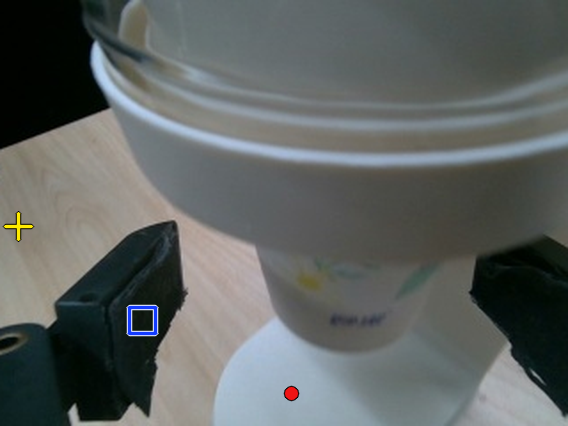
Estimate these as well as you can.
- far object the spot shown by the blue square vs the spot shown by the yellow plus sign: The spot shown by the yellow plus sign.
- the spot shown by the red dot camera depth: 19.4 cm.
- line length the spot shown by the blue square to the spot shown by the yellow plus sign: 30.3 cm.
